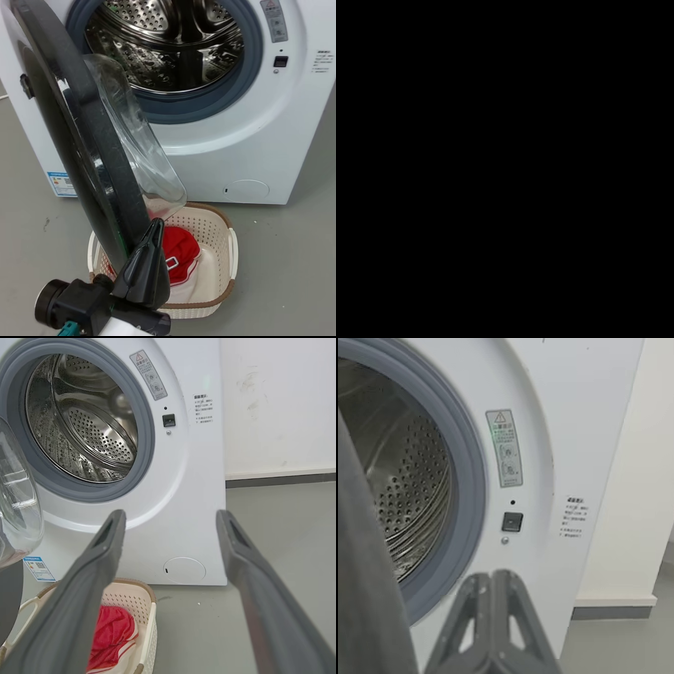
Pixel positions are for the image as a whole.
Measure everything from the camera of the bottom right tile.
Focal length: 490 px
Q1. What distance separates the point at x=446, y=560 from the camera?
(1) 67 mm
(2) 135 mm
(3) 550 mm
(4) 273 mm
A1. (3)

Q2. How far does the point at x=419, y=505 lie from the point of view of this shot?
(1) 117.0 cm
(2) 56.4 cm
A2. (2)

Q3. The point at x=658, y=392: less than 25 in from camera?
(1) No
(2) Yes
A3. (1)

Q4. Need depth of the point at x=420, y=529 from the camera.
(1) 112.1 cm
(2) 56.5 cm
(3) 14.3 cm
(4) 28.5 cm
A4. (2)

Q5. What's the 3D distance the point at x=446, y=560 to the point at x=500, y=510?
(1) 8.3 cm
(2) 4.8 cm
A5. (1)

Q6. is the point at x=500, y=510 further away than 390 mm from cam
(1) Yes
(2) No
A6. (1)

